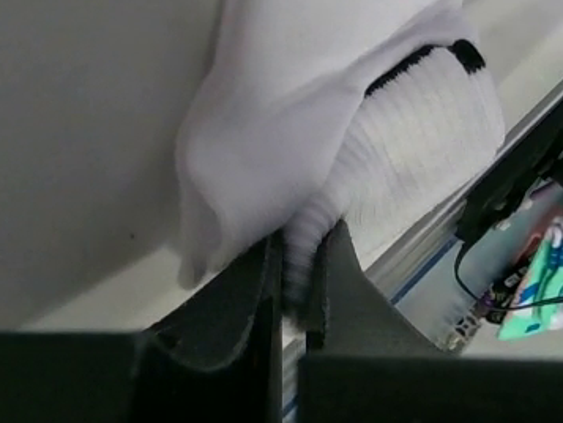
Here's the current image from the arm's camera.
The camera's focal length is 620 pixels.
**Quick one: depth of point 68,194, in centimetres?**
10.8 cm

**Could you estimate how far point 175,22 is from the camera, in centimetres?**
9.7 cm

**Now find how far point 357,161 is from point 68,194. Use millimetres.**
63 mm

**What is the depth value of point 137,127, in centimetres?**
10.8 cm

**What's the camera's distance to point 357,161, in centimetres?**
14.0 cm

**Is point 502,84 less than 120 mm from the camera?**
no

